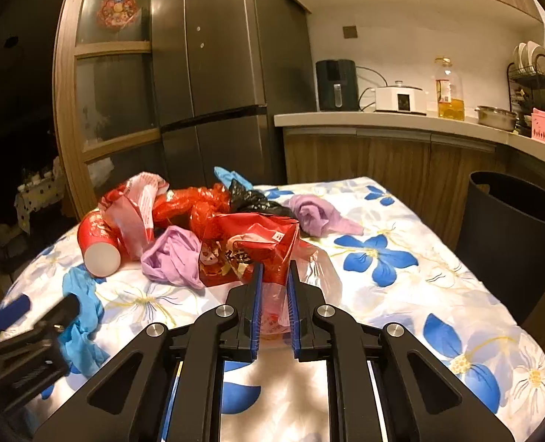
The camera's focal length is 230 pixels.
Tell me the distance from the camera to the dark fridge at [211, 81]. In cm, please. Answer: 81
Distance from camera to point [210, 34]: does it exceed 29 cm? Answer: yes
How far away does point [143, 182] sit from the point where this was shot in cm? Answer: 26
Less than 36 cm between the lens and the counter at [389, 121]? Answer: no
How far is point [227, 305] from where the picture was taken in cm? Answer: 8
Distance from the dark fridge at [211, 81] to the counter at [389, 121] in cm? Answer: 74
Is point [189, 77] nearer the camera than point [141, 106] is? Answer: yes
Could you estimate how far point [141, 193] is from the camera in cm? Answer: 25
